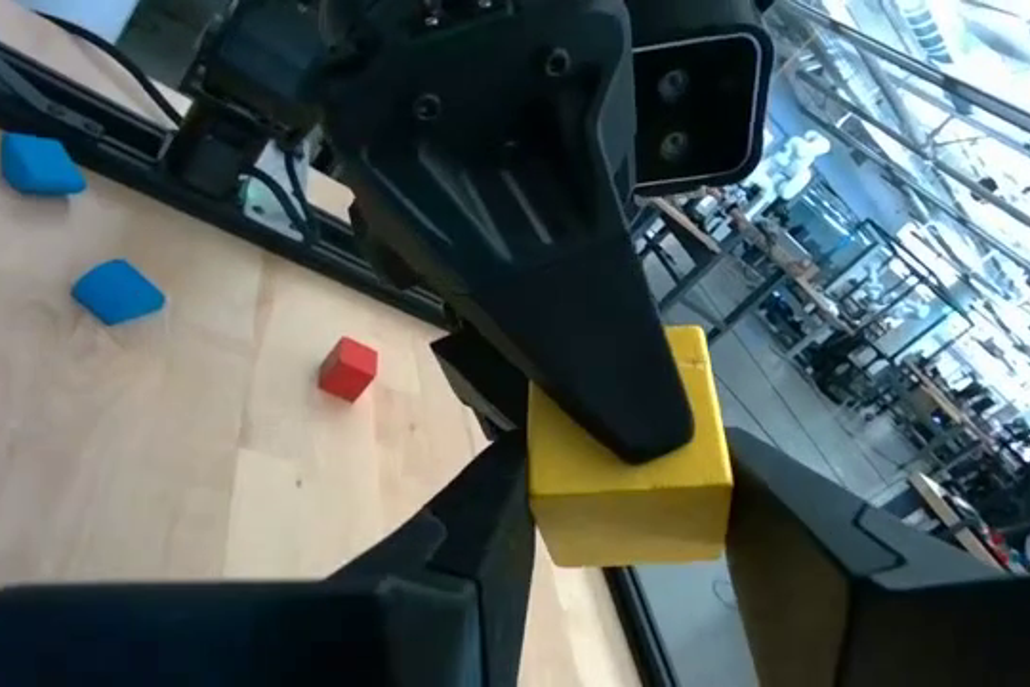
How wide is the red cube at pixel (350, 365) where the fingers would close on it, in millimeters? Something like 34 mm.
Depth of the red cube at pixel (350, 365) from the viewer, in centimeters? The red cube at pixel (350, 365) sits about 43.3 cm away.
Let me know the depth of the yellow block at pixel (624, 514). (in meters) The depth is 0.092 m.
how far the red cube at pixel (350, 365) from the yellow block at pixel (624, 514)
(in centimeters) Roughly 37.6 cm in a straight line.
